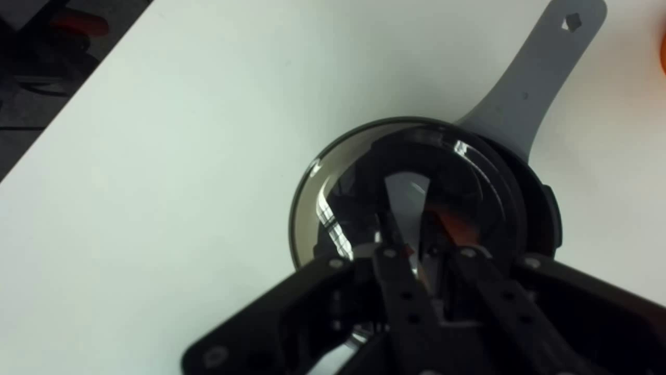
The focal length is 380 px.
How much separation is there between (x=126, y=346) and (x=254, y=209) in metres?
0.165

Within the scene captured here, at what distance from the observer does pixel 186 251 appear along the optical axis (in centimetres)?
29.0

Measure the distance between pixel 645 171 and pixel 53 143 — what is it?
40.9 cm

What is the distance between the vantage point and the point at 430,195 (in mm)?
180

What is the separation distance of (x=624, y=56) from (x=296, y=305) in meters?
0.257

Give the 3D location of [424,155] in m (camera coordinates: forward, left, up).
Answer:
(0.178, -0.042, 0.015)

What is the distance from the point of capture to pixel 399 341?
80 millimetres

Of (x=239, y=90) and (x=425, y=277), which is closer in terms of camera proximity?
(x=425, y=277)

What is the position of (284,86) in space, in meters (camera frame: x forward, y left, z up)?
(0.255, 0.033, 0.069)

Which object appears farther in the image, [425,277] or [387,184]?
[387,184]

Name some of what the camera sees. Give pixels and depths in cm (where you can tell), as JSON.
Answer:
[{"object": "black pot", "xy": [542, 219]}, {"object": "lid", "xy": [447, 150], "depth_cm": 17.7}]

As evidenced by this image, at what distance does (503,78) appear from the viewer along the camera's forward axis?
0.796 ft

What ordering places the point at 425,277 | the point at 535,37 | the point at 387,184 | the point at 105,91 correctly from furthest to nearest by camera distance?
the point at 105,91 → the point at 535,37 → the point at 387,184 → the point at 425,277

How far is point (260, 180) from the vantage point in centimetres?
27.3

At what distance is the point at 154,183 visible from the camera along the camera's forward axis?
27.9 cm

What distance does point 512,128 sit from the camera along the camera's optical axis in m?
0.249

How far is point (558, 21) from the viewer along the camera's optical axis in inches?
9.15

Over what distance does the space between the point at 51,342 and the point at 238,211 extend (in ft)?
0.668
